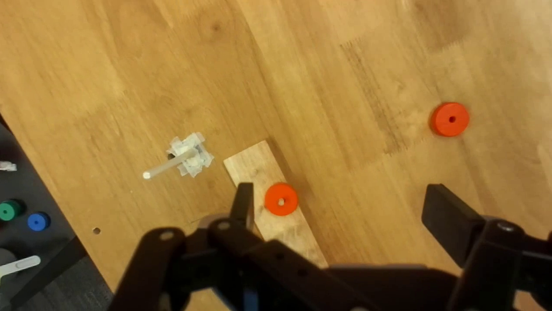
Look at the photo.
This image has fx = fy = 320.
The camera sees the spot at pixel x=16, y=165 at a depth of 624 millimetres.
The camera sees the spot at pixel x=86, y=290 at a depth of 1210 millimetres.
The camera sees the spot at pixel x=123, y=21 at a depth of 346 millimetres.
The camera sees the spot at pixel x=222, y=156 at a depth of 368 millimetres.
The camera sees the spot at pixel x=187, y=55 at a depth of 350 millimetres.
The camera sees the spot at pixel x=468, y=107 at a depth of 348 millimetres.
